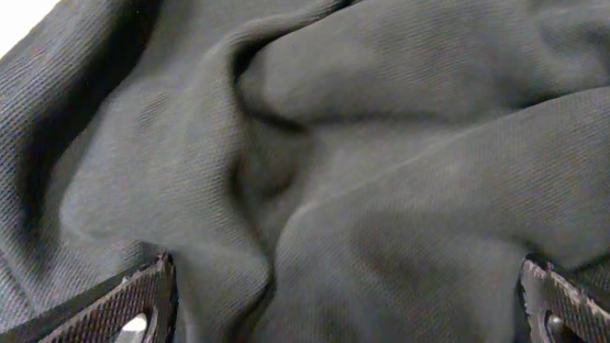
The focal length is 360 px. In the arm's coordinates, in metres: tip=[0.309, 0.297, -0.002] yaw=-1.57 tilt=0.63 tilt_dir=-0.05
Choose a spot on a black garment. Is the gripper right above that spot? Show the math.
Black garment: pixel (352, 121)
Spot straight below the gripper: (349, 272)
Offset right in the image ≈ 0.000 m
Offset up in the image ≈ 0.043 m
Image right, in the arm's axes = (cos(yaw), sin(yaw)) = (cos(-1.57), sin(-1.57)) = (0.001, -1.000)
Image up, in the arm's axes = (-sin(yaw), cos(yaw)) = (1.000, 0.001)
Move = offset right · image right + offset up · image up = 0.000 · (0.001, -1.000) + 0.043 · (1.000, 0.001) = (0.043, 0.000) m
New position = tip + move = (0.309, 0.297) + (0.043, 0.000) = (0.352, 0.297) m
Length of the move = √(0.043² + 0.000²) = 0.043 m
Lined up (within 0.02 m)? 0.043 ≥ 0.02, so no
